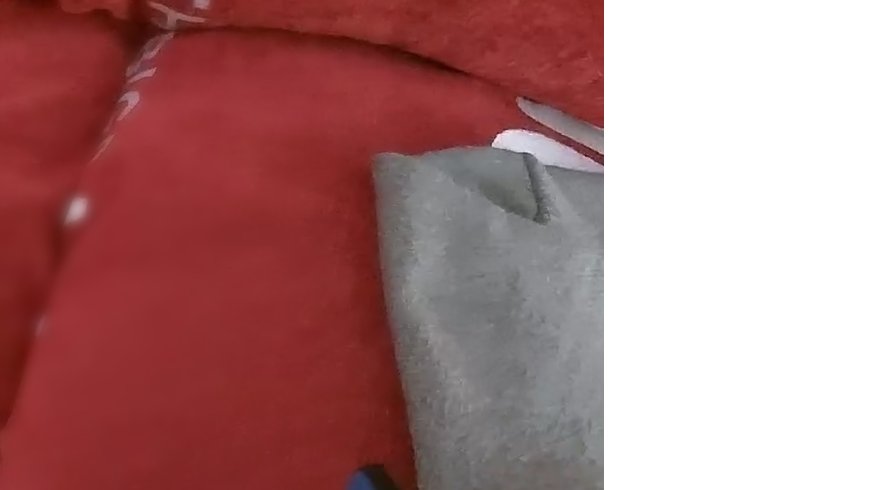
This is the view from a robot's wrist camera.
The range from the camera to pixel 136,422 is 7.0 inches.
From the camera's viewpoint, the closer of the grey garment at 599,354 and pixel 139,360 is pixel 139,360.
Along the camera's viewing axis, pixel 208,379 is 7.3 inches out.
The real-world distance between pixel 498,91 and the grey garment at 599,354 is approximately 5.7 inches.
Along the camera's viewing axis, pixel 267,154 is 9.3 inches out.
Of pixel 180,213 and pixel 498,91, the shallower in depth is pixel 180,213.
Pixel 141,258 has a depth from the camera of 8.1 inches.
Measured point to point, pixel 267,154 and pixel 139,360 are 4.0 inches apart.
